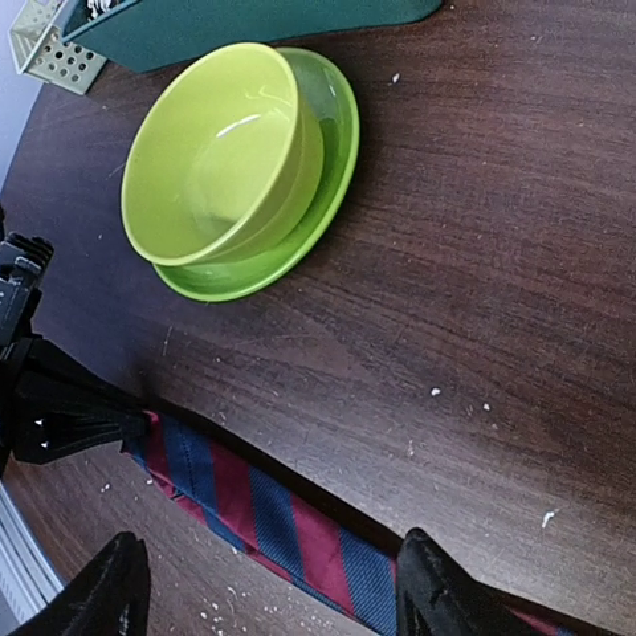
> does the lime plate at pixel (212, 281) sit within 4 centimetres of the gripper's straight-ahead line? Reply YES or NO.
YES
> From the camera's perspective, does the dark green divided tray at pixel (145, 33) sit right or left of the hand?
Left
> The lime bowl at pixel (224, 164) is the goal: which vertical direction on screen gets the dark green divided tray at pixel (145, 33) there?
Down
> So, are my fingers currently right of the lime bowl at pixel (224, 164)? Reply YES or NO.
YES
